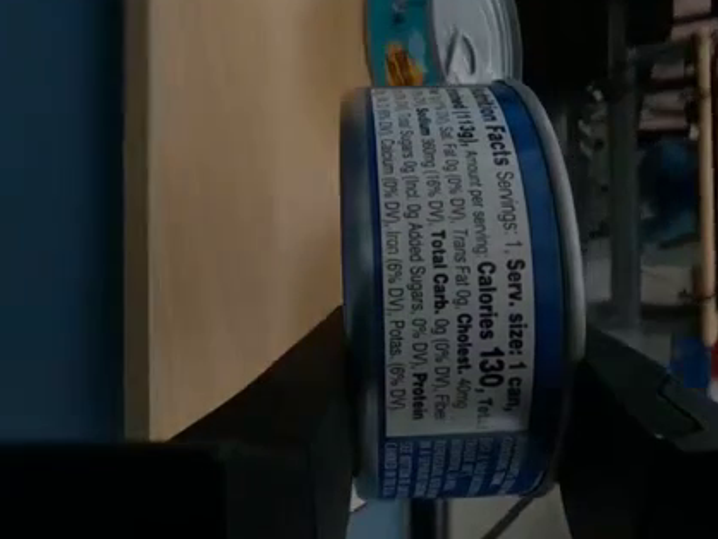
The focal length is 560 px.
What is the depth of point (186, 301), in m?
0.157
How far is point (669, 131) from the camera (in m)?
2.537
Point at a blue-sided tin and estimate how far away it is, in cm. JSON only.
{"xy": [462, 275], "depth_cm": 8.0}
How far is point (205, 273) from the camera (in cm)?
16.3
